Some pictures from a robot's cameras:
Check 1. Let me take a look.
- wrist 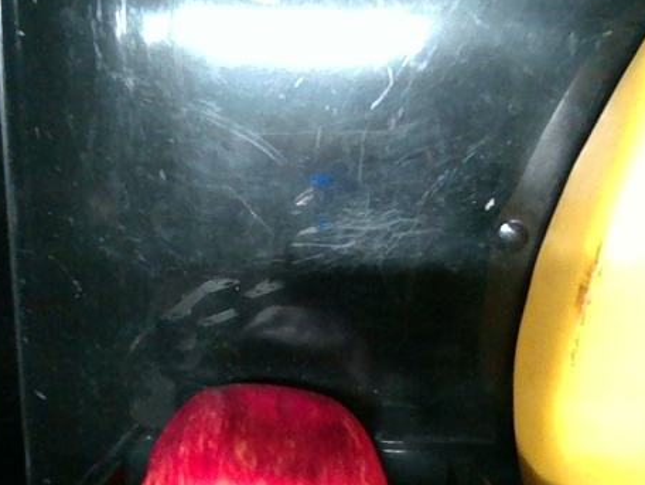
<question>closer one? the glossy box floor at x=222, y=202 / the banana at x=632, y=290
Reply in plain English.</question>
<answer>Pretty sure it's the banana.</answer>
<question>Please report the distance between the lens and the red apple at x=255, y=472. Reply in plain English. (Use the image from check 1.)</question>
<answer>About 11.5 cm.</answer>
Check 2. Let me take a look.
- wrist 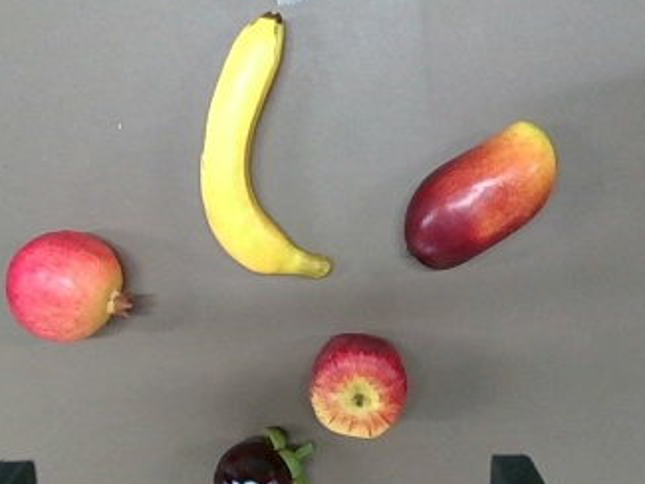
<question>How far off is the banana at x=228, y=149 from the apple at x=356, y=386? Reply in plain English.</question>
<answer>It's about 18.2 cm.</answer>
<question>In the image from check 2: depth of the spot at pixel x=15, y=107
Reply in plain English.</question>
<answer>About 55.9 cm from the camera.</answer>
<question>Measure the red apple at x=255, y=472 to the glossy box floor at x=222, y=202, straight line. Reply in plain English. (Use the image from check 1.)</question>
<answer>~7.7 cm</answer>
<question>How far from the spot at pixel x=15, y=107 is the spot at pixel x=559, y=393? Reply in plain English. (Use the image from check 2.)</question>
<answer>Roughly 45.4 cm in a straight line.</answer>
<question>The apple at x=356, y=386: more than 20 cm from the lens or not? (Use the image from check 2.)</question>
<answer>yep</answer>
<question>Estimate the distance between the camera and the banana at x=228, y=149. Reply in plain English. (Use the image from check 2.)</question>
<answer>Its depth is about 52.8 cm.</answer>
